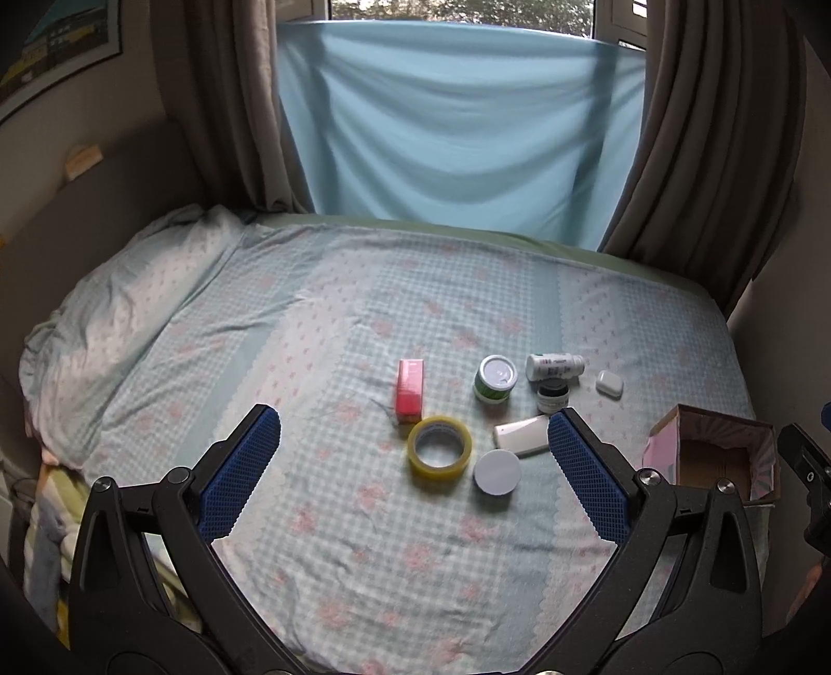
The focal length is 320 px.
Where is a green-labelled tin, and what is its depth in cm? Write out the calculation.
Position in the image: (496, 378)
Edges: (485, 403), (505, 356)
Span in the image = √((505 − 485)² + (403 − 356)²) = 51 px
Actual span ≈ 8.8 cm
Distance = focal length × actual span ÷ span in the image = 320 × 8.8 ÷ 51 = 55.2 cm
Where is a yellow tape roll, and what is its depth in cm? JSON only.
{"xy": [440, 453], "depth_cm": 46.9}
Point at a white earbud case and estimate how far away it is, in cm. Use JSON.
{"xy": [609, 385], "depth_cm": 52.1}
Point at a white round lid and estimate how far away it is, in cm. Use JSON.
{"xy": [497, 471], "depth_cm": 42.1}
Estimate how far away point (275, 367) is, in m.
0.596
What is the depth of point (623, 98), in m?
0.603
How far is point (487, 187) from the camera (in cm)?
95.9
